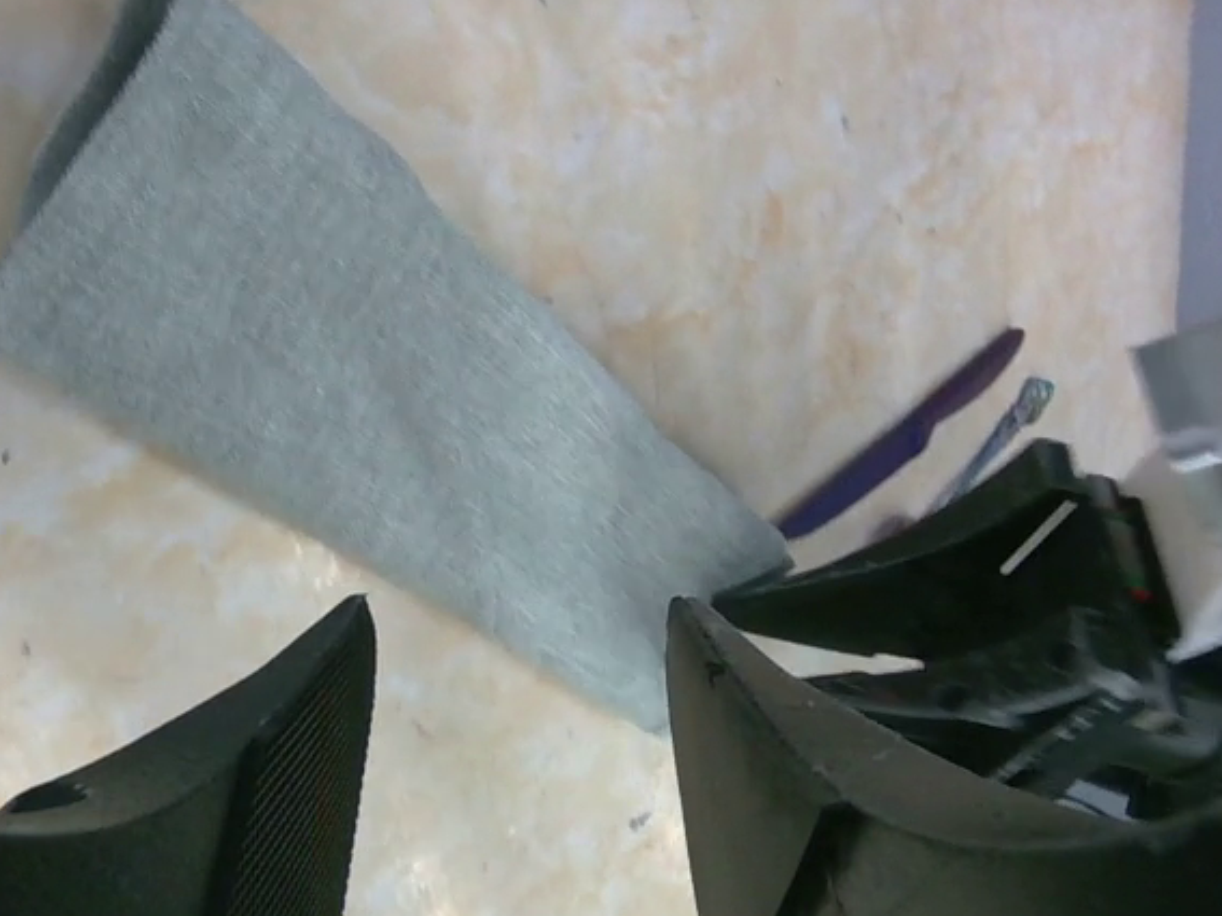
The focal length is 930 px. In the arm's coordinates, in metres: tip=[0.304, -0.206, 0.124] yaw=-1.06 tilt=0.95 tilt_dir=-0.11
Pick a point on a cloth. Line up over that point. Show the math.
Cloth: at (242, 289)
Going straight down, the gripper lands at: (248, 528)
Error right in the picture: about -0.002 m
Error up in the picture: about 0.058 m
Picture right, in the arm's axes = (cos(yaw), sin(yaw)) = (cos(-1.06), sin(-1.06)) = (0.489, -0.872)
Picture up, in the arm's axes = (-sin(yaw), cos(yaw)) = (0.872, 0.489)
Move = error right * picture right + error up * picture up = -0.002 * (0.489, -0.872) + 0.058 * (0.872, 0.489) = (0.050, 0.030) m
Target = tip + move = (0.304, -0.206) + (0.050, 0.030) = (0.354, -0.176) m
Length of the move = sqrt(0.050^2 + 0.030^2) = 0.058 m
Lined up before the move (within 0.02 m)? 0.058 >= 0.02, so no
